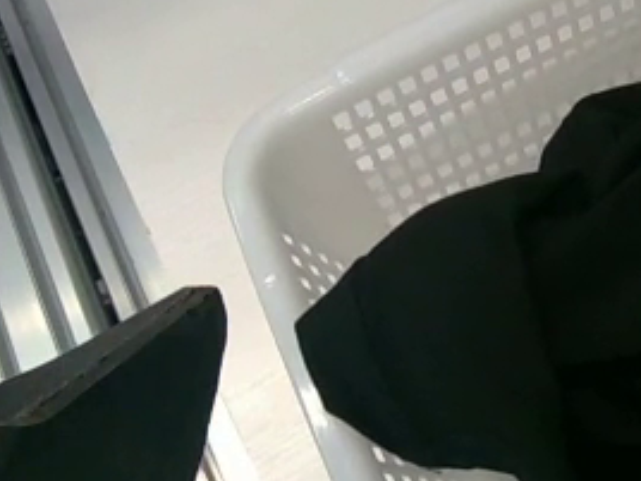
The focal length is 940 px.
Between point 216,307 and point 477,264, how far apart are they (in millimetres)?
160

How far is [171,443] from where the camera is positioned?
13.4 cm

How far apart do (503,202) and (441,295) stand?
0.037 meters

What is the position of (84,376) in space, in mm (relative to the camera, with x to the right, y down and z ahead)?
(-26, 15, 111)

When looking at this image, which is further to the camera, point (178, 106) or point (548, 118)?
point (178, 106)

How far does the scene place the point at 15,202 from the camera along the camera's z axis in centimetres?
54.5

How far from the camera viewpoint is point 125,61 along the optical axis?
56.5cm

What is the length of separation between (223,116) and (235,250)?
0.270ft

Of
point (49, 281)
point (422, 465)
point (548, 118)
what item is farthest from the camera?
point (49, 281)

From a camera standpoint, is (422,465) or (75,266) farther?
(75,266)

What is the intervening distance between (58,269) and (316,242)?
18.5 centimetres

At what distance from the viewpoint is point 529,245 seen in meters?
0.299

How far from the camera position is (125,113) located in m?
0.548

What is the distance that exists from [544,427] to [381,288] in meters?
0.071

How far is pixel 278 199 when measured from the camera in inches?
14.87

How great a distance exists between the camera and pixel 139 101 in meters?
0.548

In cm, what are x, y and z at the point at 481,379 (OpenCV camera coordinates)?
(5.2, 4.5, 30.2)

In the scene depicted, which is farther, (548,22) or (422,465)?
(548,22)

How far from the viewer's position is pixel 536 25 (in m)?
0.389

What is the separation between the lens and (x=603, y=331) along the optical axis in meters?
0.299

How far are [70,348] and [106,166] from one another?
0.339ft

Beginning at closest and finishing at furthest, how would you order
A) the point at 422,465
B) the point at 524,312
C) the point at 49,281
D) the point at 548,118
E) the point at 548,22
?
the point at 524,312 < the point at 422,465 < the point at 548,22 < the point at 548,118 < the point at 49,281

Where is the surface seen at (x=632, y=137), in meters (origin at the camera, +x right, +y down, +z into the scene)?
(0.110, -0.036, 0.317)
